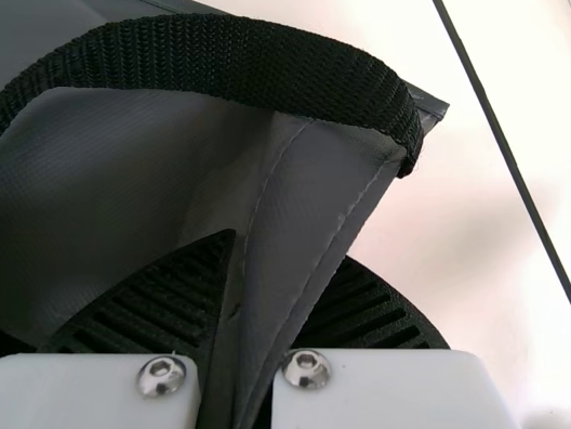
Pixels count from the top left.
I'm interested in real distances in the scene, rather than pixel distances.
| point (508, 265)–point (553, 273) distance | 7.4 centimetres. |
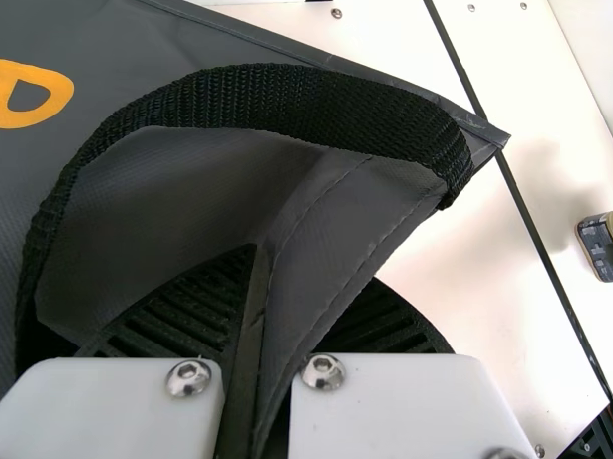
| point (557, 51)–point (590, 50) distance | 5.7 centimetres. |
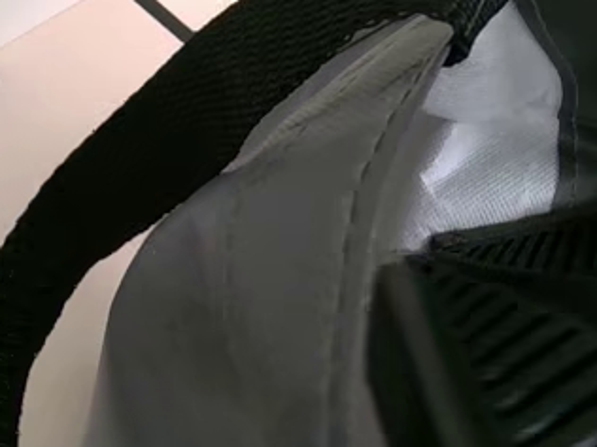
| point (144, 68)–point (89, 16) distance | 6.3 centimetres. |
